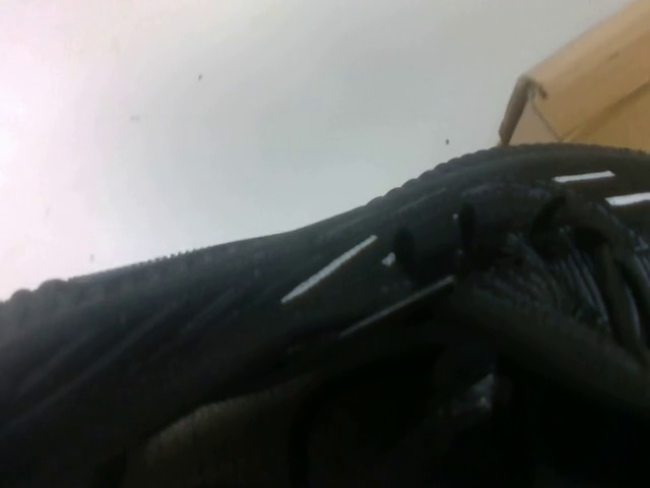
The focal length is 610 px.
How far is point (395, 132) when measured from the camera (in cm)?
39.0

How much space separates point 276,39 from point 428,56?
0.343 ft

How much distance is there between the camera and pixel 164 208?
0.404 meters

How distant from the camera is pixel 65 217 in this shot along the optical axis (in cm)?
41.5

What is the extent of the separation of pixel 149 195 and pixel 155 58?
0.103m

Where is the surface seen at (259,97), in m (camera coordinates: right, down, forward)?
(-0.038, -0.104, 0.414)

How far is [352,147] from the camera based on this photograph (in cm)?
39.2

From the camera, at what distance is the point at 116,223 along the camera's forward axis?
1.337 ft

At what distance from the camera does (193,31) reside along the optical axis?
0.437m

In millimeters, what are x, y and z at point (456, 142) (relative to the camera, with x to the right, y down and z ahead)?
(87, -67, 381)

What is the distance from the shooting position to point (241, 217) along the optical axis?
0.393 metres

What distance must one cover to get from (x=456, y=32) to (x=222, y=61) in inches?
6.24

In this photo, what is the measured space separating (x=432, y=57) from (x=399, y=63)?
0.069ft

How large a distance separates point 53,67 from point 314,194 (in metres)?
0.220

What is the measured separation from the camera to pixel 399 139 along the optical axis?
38.8cm

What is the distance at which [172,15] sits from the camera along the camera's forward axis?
44.3cm

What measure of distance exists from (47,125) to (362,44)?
0.228 meters

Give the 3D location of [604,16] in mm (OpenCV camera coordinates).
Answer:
(181, -147, 386)
